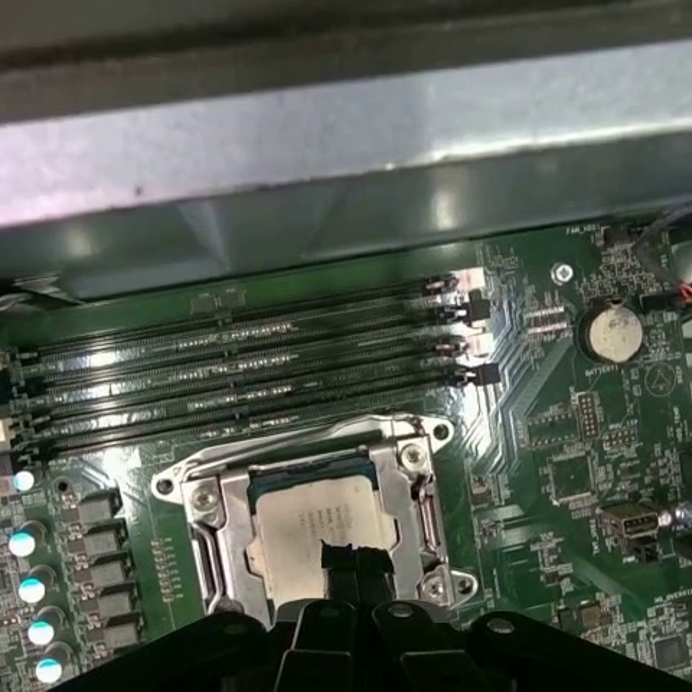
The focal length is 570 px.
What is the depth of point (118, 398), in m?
0.186
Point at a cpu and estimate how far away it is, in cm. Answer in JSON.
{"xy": [310, 531], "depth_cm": 18.8}
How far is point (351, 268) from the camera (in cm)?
19.2
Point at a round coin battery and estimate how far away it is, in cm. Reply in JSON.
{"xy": [611, 333], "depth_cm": 20.0}
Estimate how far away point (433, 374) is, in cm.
19.7
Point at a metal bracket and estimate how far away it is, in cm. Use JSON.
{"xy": [415, 498], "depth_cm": 19.5}
